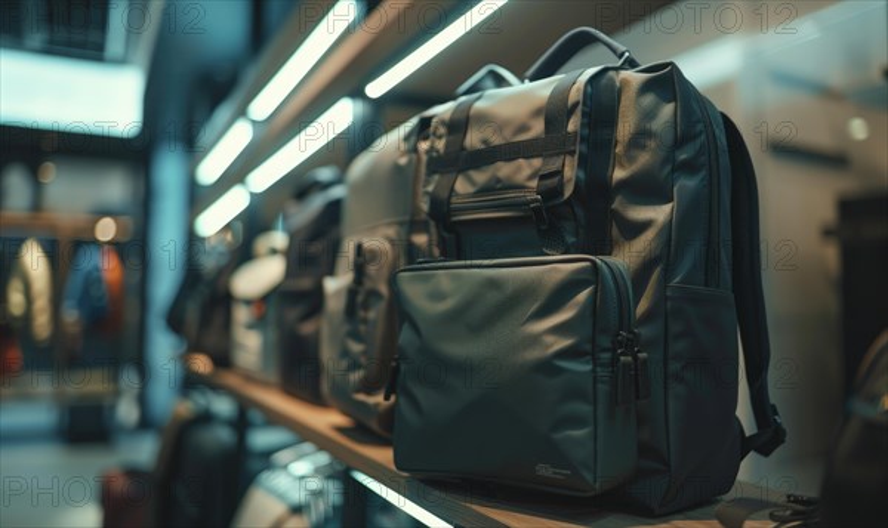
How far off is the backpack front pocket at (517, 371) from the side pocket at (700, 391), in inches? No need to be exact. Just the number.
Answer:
7
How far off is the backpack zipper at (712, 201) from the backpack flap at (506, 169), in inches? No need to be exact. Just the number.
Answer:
8
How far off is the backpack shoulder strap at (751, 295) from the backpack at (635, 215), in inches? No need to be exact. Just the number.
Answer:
7
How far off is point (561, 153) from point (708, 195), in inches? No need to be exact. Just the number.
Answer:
6
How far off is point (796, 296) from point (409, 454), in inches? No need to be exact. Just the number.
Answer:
21
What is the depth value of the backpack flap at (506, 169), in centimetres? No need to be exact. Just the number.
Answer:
102
